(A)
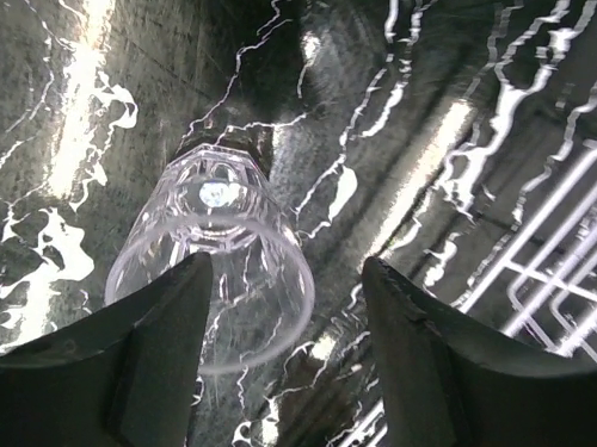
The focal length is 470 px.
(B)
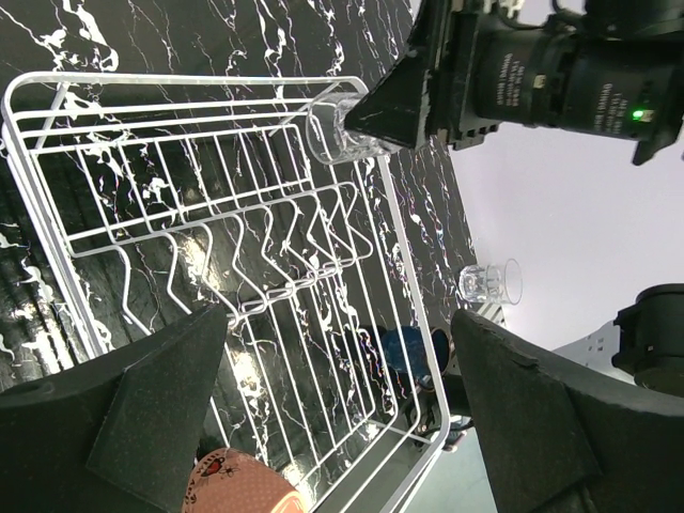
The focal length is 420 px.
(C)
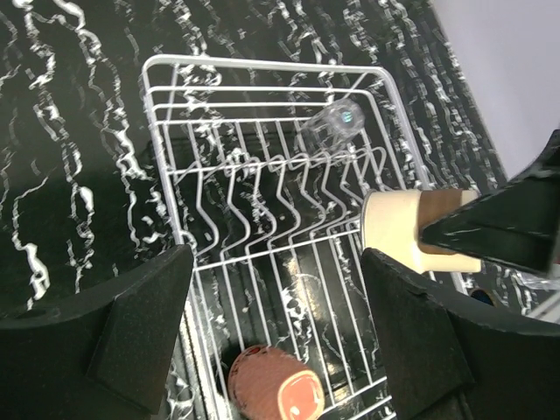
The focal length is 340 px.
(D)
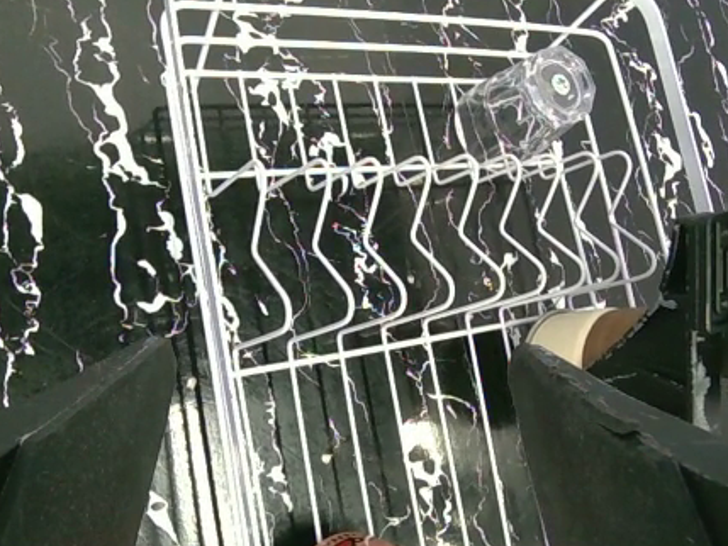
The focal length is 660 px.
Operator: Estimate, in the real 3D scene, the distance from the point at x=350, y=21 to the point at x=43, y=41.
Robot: Around 8 inches.
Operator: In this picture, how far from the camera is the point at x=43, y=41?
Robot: Approximately 14 inches.
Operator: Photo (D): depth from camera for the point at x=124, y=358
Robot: Maybe 5 inches.
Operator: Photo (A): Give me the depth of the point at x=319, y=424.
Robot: The point at x=319, y=424 sits about 12 inches away.
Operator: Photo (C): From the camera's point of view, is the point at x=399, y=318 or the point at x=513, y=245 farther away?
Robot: The point at x=513, y=245 is deeper.
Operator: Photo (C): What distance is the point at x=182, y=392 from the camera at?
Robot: Depth: 14 inches.
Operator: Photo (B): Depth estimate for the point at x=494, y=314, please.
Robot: 35 inches.
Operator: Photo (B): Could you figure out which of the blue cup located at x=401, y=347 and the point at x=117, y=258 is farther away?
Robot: The blue cup located at x=401, y=347 is deeper.
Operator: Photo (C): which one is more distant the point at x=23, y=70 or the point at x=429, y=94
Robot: The point at x=429, y=94 lies farther out.
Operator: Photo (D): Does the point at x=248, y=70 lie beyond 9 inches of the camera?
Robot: yes
